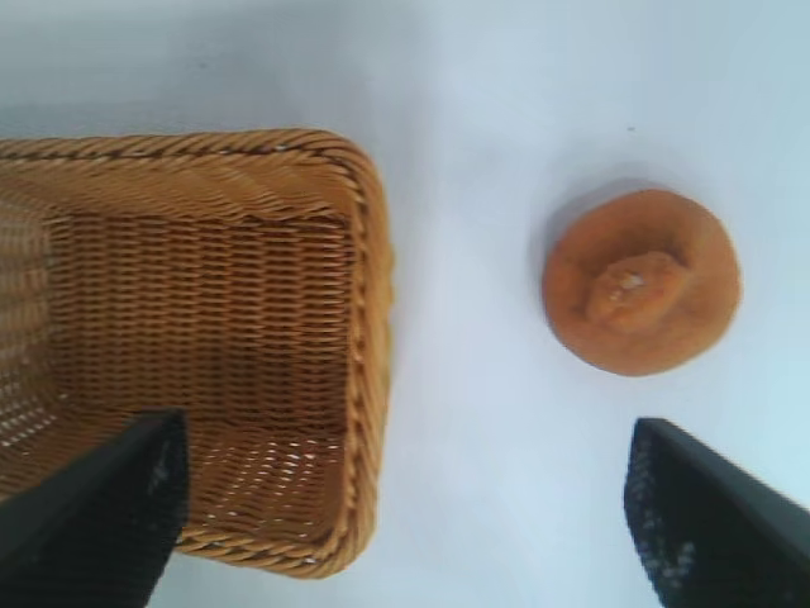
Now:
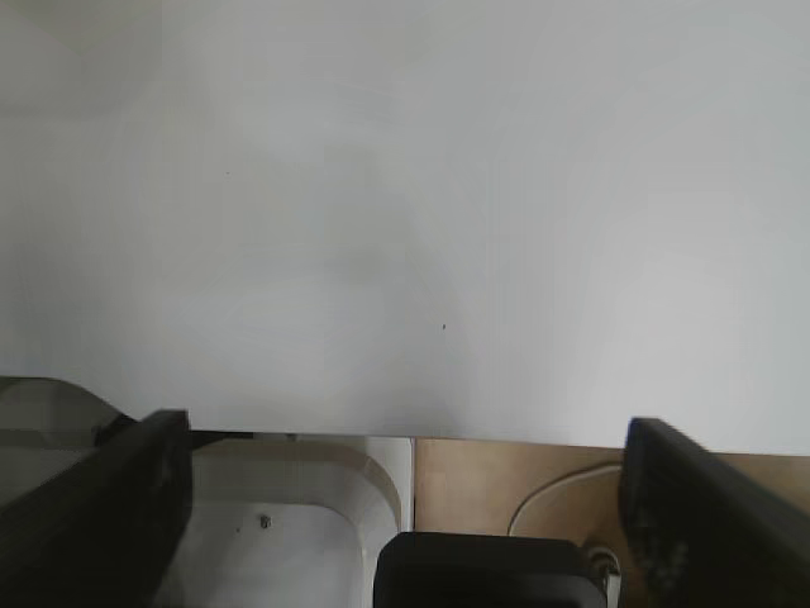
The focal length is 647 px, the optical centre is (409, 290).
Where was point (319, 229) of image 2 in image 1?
out of view
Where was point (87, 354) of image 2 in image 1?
out of view
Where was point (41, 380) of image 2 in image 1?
out of view
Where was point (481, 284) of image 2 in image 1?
out of view
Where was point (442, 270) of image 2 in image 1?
out of view
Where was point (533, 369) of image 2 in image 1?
out of view
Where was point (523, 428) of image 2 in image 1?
out of view
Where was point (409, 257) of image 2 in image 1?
out of view
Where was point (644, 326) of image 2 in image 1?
out of view
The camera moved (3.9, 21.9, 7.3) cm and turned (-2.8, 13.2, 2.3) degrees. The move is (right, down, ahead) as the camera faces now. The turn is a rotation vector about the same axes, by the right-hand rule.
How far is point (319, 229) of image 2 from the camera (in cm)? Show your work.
Match in image 1: out of view, so can't triangulate
Depth ≈ 30.4 cm
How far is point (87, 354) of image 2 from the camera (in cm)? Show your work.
Match in image 1: out of view, so can't triangulate
Depth ≈ 31.7 cm
